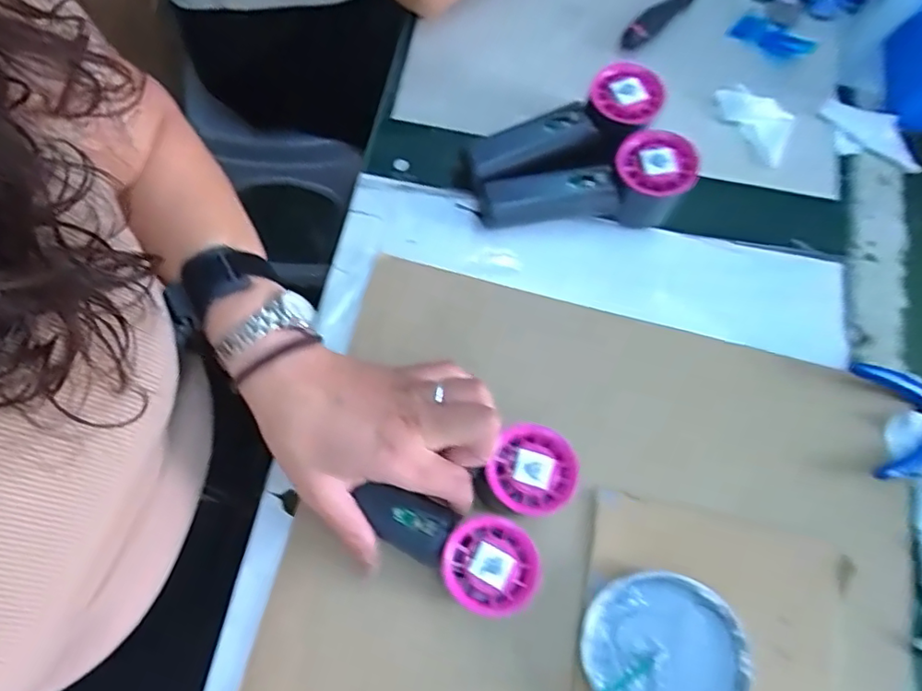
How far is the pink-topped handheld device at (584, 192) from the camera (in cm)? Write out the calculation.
Endpoints: (486, 226), (698, 155)
Physical size: about 17.5 cm
Size in pixels = sqrt((698 - 486)^2 + (226 - 155)^2) = 224 px
Focal length: about 570 px
Distance = focal length * physical size / size in pixels = 570 * 17.5 / 224 = 44.5 cm
